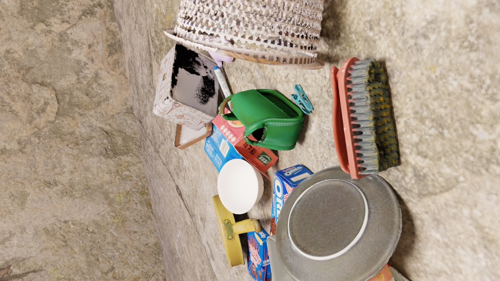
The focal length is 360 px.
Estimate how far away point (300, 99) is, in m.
0.584
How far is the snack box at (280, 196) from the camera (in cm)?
65.8
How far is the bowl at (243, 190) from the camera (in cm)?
79.1
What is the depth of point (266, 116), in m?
0.586
